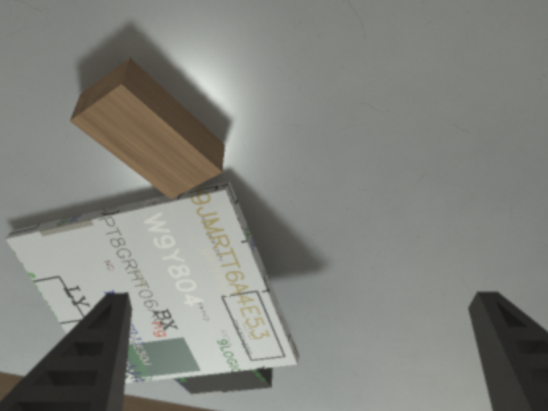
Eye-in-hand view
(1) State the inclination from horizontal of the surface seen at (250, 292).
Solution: 19°
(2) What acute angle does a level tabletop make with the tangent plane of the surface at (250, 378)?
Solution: 0°
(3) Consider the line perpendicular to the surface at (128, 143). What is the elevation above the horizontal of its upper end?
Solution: 90°
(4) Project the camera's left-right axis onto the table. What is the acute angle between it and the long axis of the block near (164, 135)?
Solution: 53°
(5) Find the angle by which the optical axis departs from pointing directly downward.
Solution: 50°
